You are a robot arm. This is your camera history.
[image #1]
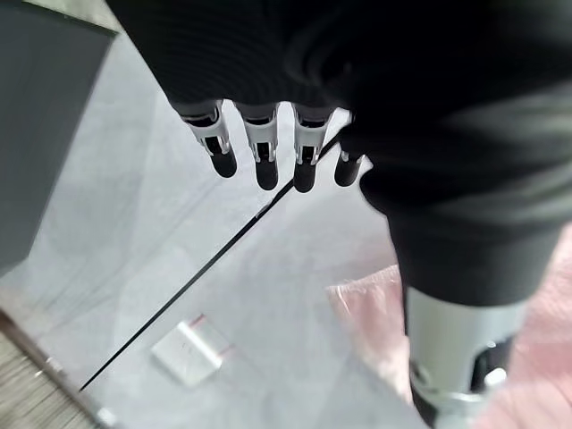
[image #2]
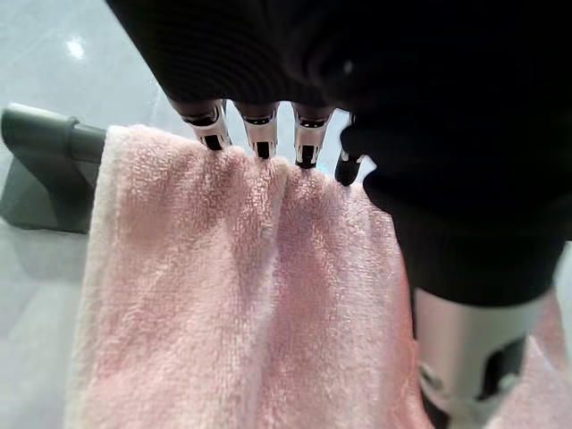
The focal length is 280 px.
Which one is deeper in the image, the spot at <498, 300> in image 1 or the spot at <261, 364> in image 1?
The spot at <261, 364> in image 1.
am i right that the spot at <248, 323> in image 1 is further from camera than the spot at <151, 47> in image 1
Yes
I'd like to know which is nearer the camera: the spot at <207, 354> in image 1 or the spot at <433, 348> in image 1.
The spot at <433, 348> in image 1 is nearer.
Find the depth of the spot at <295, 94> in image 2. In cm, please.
It's about 8.2cm away.
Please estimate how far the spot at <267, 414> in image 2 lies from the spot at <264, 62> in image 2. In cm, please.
Best guess: 13.9cm.
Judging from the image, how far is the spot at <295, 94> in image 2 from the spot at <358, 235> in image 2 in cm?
9.6cm
